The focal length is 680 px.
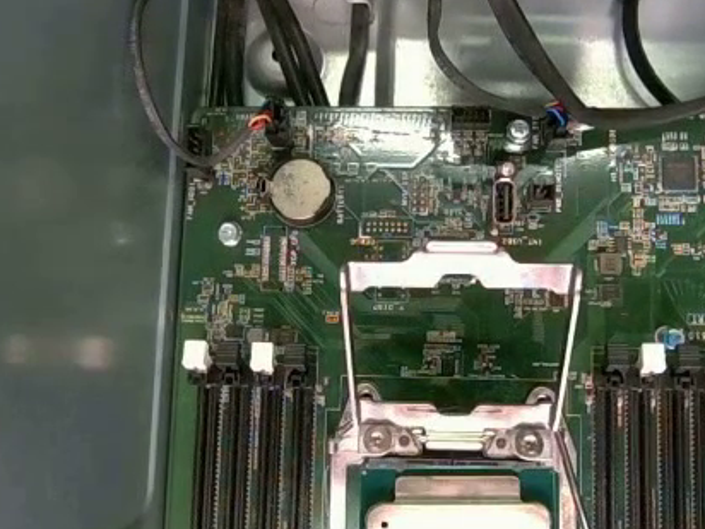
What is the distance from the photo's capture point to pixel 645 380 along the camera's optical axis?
0.197 meters

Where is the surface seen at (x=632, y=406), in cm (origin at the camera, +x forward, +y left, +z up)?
(20.0, -8.5, -4.3)

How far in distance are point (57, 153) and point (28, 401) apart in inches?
2.24

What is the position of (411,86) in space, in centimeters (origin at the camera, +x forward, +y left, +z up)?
(24.3, -2.1, 6.3)

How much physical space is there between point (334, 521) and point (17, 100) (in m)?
0.143

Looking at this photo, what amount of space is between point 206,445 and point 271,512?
2.9 cm

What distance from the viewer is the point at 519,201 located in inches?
8.52

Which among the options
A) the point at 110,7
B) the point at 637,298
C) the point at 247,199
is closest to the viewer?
the point at 110,7

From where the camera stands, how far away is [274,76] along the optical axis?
250 millimetres

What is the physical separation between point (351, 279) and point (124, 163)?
2.95 inches

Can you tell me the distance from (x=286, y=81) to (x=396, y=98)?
0.039 m

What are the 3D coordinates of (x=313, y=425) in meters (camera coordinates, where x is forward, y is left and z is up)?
(0.214, 0.012, -0.051)

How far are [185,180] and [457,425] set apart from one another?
0.120m

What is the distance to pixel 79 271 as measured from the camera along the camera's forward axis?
0.173 m

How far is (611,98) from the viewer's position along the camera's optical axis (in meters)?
0.232

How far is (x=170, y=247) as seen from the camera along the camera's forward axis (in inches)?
8.77

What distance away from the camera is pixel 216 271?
0.226 meters

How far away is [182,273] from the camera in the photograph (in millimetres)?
228

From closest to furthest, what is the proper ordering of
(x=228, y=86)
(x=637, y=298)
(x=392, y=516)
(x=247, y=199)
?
(x=392, y=516) < (x=637, y=298) < (x=247, y=199) < (x=228, y=86)

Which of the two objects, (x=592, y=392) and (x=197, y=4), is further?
(x=197, y=4)

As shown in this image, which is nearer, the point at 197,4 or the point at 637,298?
the point at 637,298

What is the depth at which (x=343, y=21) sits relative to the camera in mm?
253
